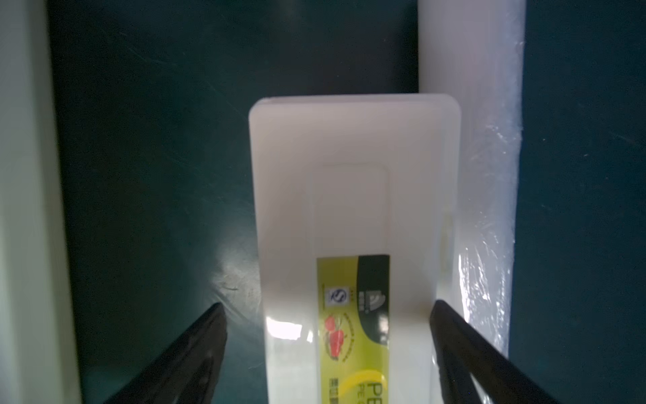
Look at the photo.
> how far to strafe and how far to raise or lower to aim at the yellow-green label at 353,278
1.2 cm to the right, then 1.6 cm up.
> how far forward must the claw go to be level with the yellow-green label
About 0.7 cm.
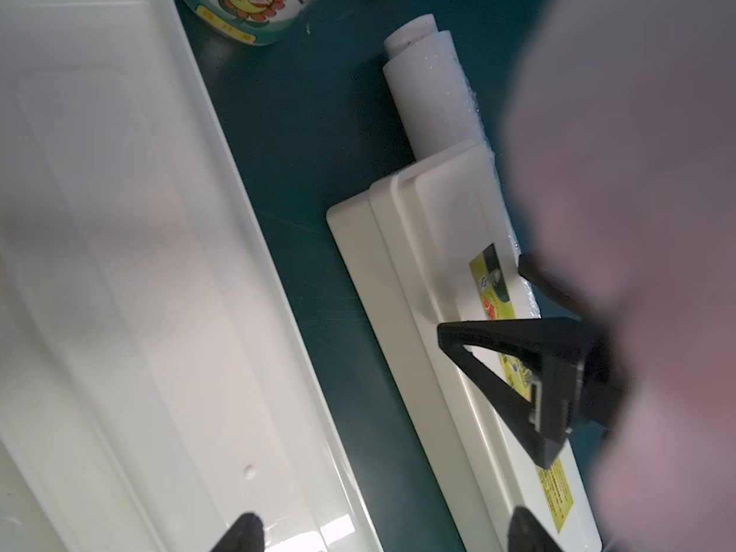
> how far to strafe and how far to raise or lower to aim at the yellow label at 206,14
9.7 cm to the left, then 11.6 cm up.
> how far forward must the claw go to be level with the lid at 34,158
About 8.9 cm.
